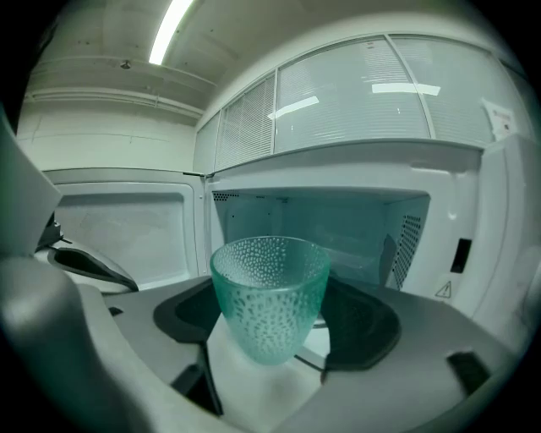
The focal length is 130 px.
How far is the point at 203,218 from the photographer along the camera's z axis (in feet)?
0.743

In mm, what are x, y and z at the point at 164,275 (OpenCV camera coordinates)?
(-197, 112, 184)

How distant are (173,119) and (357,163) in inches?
135.21

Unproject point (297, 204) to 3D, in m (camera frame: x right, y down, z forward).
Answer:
(0.085, -0.035, 0.401)

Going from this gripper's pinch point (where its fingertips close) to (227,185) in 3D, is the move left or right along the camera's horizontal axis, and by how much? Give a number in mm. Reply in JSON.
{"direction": "left", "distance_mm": 57}

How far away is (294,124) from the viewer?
836mm

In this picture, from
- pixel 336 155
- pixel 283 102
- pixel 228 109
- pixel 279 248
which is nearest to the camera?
pixel 336 155

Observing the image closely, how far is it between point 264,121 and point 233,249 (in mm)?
1304

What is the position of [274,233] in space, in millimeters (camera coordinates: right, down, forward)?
(12, 60, 404)

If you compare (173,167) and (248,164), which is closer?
(248,164)

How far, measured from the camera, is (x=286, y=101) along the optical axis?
0.866 metres

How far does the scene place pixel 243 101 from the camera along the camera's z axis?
4.047 ft

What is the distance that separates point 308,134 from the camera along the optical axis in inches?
30.47

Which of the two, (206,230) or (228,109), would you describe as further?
(228,109)

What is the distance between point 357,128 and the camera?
57.4 cm

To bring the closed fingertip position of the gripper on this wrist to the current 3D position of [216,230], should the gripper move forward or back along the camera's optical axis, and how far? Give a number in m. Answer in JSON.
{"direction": "forward", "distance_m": 0.135}

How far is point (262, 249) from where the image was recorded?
10.2 centimetres

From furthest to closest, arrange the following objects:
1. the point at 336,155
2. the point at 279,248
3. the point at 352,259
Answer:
the point at 352,259
the point at 279,248
the point at 336,155

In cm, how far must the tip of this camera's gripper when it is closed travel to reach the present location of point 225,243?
17.9

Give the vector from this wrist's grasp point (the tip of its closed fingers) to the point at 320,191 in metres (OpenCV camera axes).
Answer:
(0.052, -0.074, 0.003)

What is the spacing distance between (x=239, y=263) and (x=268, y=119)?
50.37 inches

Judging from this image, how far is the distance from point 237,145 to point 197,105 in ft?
7.147

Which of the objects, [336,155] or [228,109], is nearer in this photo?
[336,155]

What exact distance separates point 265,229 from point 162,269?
26.8 centimetres

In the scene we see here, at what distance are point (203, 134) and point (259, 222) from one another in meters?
2.546

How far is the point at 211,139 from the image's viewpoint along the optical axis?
5.706 feet

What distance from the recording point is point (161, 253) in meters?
0.180
